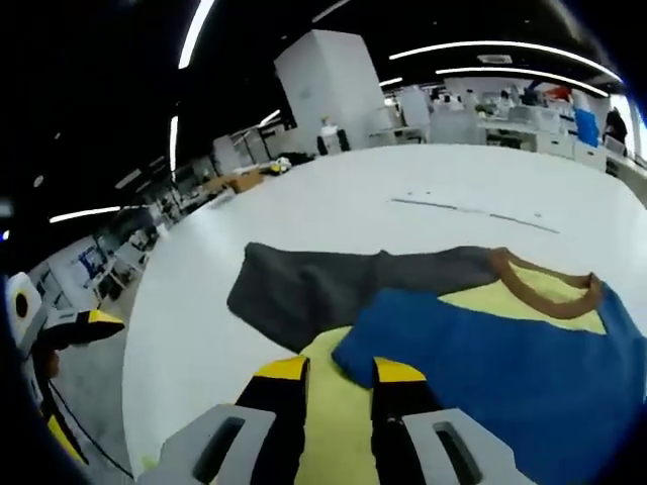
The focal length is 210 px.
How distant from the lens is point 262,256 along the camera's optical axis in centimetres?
28.2

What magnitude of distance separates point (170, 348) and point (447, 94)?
499.2 centimetres

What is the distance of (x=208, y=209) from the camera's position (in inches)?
42.11

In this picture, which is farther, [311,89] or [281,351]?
[311,89]

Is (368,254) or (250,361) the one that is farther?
(368,254)

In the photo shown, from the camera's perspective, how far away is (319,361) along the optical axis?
0.148 meters

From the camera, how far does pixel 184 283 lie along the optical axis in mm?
356

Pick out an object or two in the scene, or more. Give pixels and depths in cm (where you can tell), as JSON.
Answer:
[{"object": "blue sleeve", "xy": [504, 364], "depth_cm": 9.7}, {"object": "brown collar", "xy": [540, 283]}]

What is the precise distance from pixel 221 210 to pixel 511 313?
1.005 m

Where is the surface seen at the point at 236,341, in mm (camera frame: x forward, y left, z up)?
(197, 103, -84)

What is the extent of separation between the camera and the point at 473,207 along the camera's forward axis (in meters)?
0.268

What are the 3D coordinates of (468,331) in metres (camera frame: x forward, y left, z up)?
(0.130, -0.098, -0.053)

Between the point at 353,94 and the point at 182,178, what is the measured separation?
4.371 meters

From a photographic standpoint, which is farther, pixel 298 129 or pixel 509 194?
pixel 298 129

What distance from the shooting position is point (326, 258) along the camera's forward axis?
268 mm

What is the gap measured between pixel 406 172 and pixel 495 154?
1.148 ft

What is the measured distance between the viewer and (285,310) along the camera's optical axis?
20.9cm

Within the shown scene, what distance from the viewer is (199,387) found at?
152 millimetres
